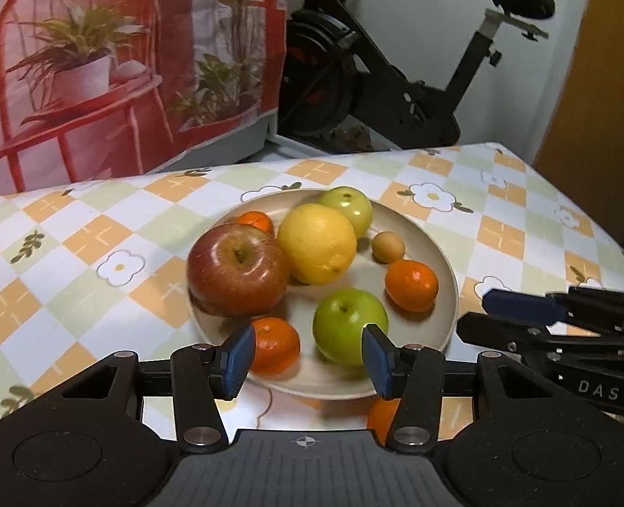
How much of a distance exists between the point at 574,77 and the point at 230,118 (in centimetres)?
97.6

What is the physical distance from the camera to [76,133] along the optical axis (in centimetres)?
62.6

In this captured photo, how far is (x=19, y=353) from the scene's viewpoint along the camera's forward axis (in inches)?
7.61

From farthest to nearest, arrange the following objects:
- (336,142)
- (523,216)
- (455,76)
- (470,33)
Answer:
(336,142)
(470,33)
(455,76)
(523,216)

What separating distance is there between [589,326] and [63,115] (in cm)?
88.0

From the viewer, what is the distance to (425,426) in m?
0.062

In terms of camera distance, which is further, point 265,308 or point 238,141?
point 238,141

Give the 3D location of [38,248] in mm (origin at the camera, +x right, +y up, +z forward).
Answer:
(-266, 3, 272)

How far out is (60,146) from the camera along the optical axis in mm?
604

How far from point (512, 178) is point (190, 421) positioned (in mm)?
513

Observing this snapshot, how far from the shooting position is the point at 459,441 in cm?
5.6

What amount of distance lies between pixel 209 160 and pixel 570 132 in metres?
1.024

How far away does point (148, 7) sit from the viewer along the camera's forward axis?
60.9cm

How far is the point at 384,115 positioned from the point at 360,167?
0.873 metres

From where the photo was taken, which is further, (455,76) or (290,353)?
(455,76)

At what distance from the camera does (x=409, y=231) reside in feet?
0.981

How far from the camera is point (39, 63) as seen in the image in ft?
1.521

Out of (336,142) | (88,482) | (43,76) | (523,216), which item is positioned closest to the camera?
(88,482)

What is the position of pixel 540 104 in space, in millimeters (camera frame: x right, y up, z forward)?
(867, 558, 1053)

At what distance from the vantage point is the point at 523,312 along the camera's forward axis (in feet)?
0.667

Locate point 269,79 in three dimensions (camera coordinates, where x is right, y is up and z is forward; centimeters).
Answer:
(-14.5, 59.5, 111.1)

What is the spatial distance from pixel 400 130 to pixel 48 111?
1073 mm
